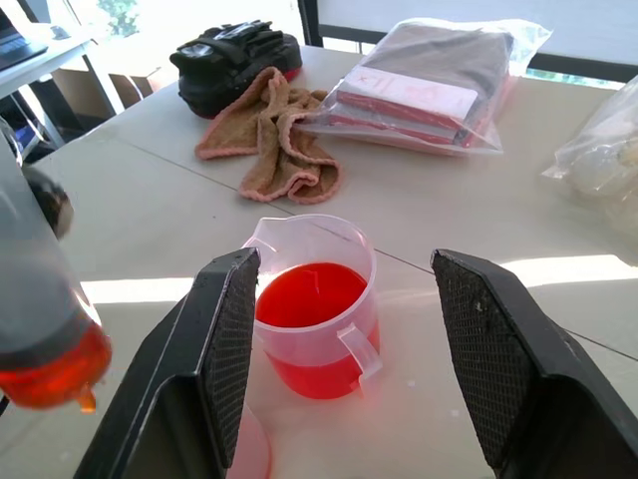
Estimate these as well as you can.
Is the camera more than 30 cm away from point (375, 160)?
Yes

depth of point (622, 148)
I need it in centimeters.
34.6 cm

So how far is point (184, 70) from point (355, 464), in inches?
23.2 in

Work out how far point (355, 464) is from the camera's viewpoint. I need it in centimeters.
25.6 cm

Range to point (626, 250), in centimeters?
33.7 cm

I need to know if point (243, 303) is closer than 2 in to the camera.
No

